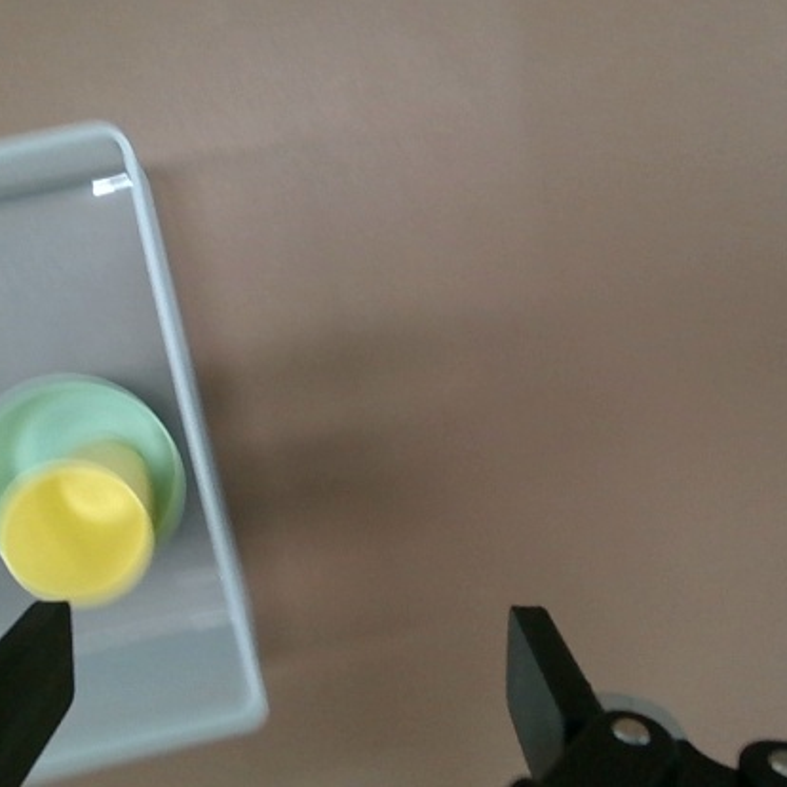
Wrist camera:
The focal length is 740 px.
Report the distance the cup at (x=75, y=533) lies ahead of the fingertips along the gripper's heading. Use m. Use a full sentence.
Only counting the approach direction, the cup at (x=75, y=533) is forward of the fingertip plane by 0.234 meters.
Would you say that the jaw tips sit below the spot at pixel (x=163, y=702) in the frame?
No.
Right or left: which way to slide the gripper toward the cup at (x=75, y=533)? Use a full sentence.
The cup at (x=75, y=533) lies to the gripper's left.
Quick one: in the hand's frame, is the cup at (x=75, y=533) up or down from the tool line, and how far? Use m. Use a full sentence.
The up/down offset of the cup at (x=75, y=533) from the tool axis, in the gripper's frame, is 0.065 meters down.
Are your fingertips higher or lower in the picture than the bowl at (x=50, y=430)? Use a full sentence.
The fingertips are lower in the picture.
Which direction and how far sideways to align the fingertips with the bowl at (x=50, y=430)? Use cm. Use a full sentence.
In the left-right direction, the bowl at (x=50, y=430) is displaced from the claw by 17.0 centimeters left.
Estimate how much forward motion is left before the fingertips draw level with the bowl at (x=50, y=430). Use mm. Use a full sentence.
The approach depth from the fingertips to the bowl at (x=50, y=430) is about 289 millimeters.
